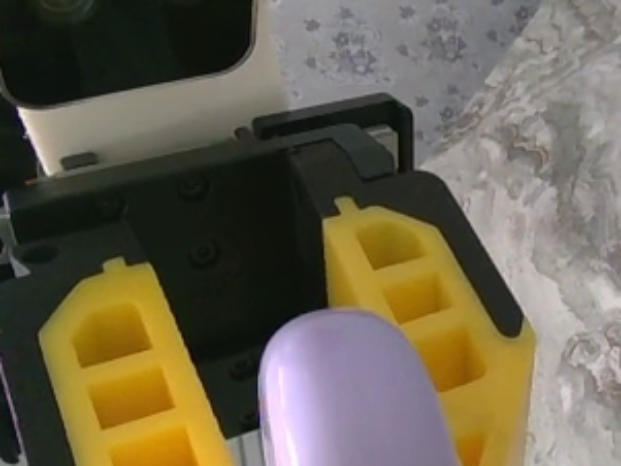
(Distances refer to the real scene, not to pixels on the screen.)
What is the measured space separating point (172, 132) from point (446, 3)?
24.36 inches

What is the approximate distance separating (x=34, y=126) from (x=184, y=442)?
69 mm

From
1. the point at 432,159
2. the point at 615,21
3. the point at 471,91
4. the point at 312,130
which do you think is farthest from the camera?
the point at 471,91

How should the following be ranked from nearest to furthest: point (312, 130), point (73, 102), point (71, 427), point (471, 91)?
point (71, 427) → point (73, 102) → point (312, 130) → point (471, 91)

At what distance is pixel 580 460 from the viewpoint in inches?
16.55

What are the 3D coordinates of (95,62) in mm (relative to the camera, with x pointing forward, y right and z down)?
(134, -35, -28)

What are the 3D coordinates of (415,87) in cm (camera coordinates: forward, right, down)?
(76.2, 10.0, -13.8)

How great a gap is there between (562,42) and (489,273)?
21.61 inches

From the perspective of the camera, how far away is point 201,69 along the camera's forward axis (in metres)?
0.142

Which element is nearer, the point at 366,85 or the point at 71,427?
the point at 71,427

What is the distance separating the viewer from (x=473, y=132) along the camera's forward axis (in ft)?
2.245

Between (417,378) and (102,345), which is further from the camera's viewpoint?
(102,345)

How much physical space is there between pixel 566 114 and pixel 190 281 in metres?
0.479

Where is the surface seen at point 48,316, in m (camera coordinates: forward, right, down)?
(0.130, -0.041, 0.013)

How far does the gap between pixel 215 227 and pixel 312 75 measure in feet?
1.966

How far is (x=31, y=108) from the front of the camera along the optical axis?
13.8 cm

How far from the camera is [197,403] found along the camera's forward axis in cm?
11.9

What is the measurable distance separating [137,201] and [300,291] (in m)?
0.039

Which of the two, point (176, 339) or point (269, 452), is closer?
point (269, 452)

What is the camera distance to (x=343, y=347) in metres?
0.092

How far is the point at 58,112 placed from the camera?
0.150m

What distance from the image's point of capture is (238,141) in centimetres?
16.0

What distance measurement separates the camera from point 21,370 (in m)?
0.123
